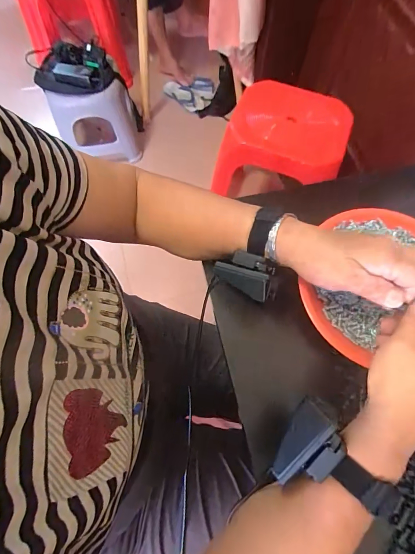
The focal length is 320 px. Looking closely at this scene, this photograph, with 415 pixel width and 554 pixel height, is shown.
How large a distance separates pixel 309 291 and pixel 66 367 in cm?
25.8

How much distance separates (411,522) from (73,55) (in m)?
1.39

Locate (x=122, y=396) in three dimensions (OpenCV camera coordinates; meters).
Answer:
(-0.075, 0.105, 0.282)

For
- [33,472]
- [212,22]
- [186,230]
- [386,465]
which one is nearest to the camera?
[33,472]

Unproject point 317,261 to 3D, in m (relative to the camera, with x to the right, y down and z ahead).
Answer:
(0.098, -0.014, 0.286)

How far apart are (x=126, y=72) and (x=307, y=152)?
3.356 ft

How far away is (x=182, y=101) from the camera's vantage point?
4.776ft

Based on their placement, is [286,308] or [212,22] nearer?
[286,308]

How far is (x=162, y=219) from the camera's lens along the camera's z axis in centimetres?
37.9

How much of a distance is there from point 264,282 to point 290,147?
62.8cm

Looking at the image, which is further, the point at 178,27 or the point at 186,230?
the point at 178,27

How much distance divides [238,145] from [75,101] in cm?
64.8

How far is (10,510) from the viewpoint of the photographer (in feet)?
0.58

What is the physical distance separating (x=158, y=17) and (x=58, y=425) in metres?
1.74

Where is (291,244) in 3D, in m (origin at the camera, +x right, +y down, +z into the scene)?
(0.081, -0.031, 0.309)

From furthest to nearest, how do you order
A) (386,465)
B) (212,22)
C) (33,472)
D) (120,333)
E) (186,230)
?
(212,22)
(186,230)
(120,333)
(386,465)
(33,472)

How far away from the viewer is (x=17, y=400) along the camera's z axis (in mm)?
203

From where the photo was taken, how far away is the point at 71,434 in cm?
23.2

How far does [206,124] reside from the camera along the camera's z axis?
151.2 centimetres

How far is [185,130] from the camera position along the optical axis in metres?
1.56

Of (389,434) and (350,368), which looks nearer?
(389,434)

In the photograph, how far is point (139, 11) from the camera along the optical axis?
119.4cm

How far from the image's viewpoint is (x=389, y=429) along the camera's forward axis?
0.25 meters
